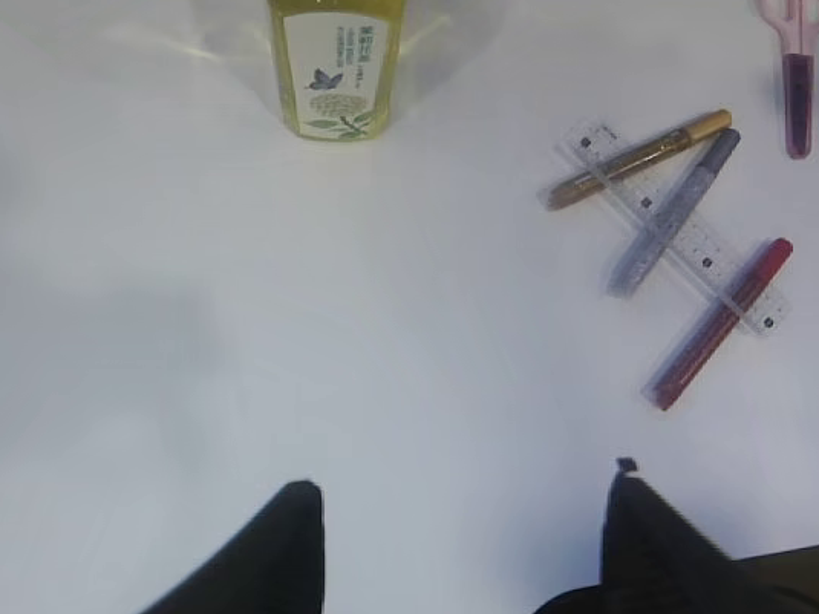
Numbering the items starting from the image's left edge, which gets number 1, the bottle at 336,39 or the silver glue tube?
The bottle.
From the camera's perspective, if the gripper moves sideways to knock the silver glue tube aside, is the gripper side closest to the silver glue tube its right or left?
Right.
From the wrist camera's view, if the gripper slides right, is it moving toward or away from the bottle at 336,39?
Away from.
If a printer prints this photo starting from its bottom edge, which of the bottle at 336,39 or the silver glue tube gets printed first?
The silver glue tube.
